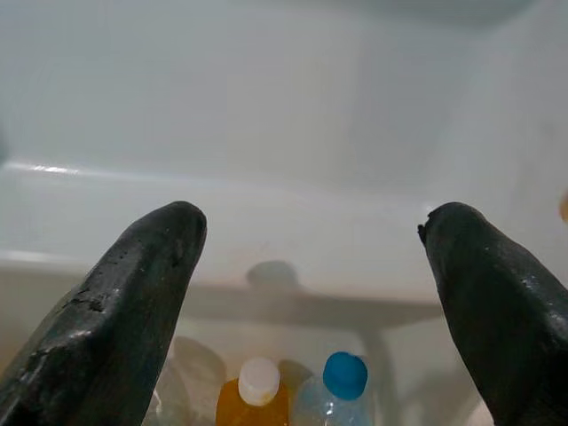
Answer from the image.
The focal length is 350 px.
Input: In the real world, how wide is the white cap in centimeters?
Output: approximately 3.0 centimeters
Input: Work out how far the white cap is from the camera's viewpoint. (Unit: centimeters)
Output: approximately 25.5 centimeters
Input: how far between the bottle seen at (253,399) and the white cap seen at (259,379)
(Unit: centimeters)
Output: approximately 1.6 centimeters
